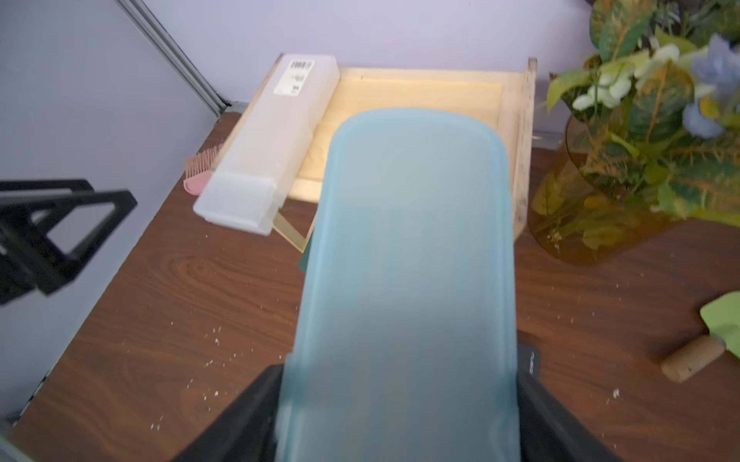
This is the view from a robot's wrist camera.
Question: Quick sanity check: pixel (387, 120) more than 20 cm out from the camera? (Y/N)
Answer: N

Question: pixel (322, 240) or pixel (292, 97) nearer to camera
Answer: pixel (322, 240)

Question: What's the distance to pixel (488, 241) from the camera position in centimetres? A rough figure will do.
Answer: about 10 cm

Question: What is the distance between the camera and pixel (501, 440) in centimetres? A rough figure will do.
Answer: about 8 cm

Question: Estimate the camera's range to pixel (129, 153). (in centimetres) A rough figure will do.
Answer: about 58 cm

Question: How far off is pixel (504, 245) from whoever took this picture in centimetres? A rough figure will do.
Answer: about 10 cm

Question: I want to know how far pixel (504, 245) is from pixel (501, 440). (in centimetres) A rough figure will do.
Answer: about 6 cm

